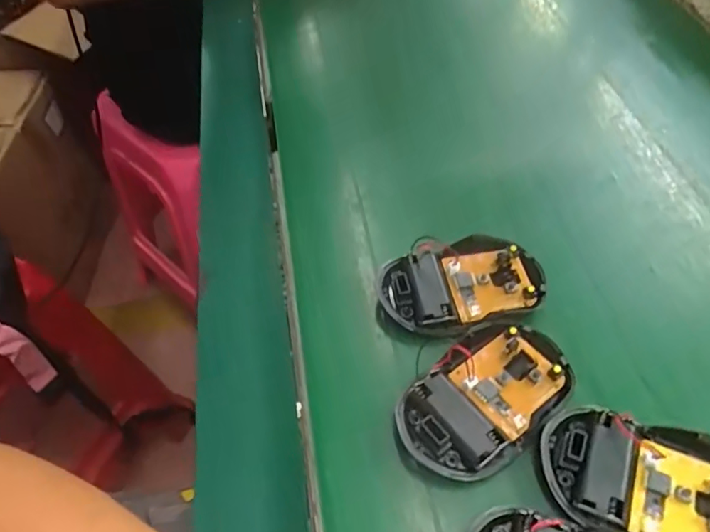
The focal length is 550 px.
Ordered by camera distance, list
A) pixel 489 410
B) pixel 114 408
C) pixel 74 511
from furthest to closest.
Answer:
pixel 114 408
pixel 489 410
pixel 74 511

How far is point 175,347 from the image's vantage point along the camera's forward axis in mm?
1430

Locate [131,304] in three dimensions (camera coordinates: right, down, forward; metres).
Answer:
(-0.561, 0.095, 1.386)

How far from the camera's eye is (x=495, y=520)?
0.244 m

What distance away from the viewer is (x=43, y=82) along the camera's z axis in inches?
49.43

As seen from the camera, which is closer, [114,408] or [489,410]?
[489,410]

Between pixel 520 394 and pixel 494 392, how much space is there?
13 millimetres

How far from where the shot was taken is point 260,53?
482mm

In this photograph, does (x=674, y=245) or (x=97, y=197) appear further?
(x=97, y=197)

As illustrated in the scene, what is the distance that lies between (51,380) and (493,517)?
2.076 feet

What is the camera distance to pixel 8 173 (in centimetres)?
125.1

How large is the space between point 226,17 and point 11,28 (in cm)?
113.8

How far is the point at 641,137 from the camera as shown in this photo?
1.380 feet

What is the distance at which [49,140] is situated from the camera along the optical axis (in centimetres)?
118.3

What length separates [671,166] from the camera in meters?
0.400

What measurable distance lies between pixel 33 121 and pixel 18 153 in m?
0.108

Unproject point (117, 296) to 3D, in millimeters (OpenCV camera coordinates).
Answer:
(-588, 77, 1371)

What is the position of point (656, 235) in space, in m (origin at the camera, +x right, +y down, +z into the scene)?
(0.197, -0.020, 0.361)

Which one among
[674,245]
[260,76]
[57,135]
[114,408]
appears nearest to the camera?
[674,245]

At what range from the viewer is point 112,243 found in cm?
133.2

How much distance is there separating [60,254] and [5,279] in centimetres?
73.6

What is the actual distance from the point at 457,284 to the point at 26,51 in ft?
4.338

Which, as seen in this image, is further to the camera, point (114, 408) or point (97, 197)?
point (97, 197)
